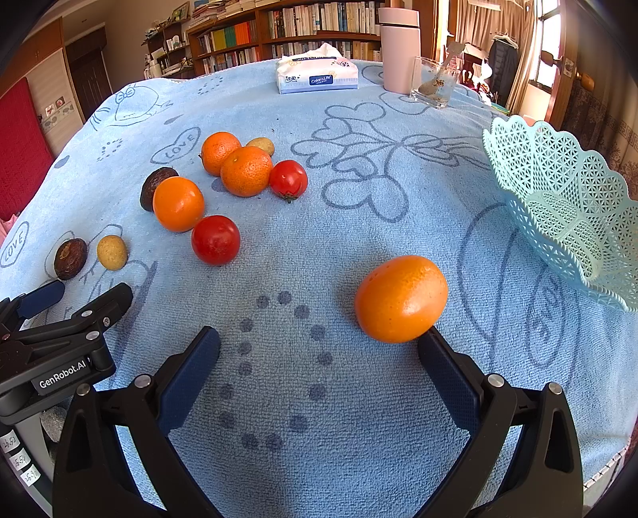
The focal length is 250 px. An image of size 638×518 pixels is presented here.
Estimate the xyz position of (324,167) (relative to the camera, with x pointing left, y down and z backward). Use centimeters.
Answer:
(-0.7, -7.5, -18.6)

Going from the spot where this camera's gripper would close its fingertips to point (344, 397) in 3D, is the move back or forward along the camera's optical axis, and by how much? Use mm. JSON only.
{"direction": "back", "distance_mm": 39}

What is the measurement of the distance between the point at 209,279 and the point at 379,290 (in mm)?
93

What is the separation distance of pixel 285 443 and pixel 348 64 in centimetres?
44.1

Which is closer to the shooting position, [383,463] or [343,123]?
[383,463]

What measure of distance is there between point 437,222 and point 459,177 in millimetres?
71

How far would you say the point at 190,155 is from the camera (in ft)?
0.72

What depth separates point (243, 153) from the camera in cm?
15.4

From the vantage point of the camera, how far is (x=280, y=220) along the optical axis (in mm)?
155

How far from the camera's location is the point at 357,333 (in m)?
0.11

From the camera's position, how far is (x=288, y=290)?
12.5 centimetres

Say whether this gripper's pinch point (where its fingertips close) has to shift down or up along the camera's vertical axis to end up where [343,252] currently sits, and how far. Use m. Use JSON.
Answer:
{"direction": "up", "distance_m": 0.042}

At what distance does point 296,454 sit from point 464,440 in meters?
0.07

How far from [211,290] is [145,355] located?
5.4 centimetres

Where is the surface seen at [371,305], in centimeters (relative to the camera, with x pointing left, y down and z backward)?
(-2.2, 1.8, -9.5)

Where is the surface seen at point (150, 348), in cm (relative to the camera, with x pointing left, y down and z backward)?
(8.8, 4.7, -10.3)

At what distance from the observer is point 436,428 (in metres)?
0.08

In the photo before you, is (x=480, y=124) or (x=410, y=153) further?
(x=480, y=124)

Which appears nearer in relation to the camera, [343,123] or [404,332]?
[404,332]

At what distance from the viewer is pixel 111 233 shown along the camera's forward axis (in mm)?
160

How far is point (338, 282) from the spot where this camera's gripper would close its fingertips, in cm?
2.8

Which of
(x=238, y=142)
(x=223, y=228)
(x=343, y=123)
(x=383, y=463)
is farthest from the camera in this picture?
(x=343, y=123)

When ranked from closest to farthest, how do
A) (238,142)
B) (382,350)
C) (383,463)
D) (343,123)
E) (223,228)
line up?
(383,463), (382,350), (223,228), (238,142), (343,123)

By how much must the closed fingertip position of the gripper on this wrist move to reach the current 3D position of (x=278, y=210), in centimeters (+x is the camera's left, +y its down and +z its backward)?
(2.6, -7.0, -3.1)

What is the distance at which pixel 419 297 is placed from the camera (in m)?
0.09

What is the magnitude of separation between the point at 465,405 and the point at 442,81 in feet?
1.26

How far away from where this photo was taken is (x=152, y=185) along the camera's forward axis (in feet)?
0.50
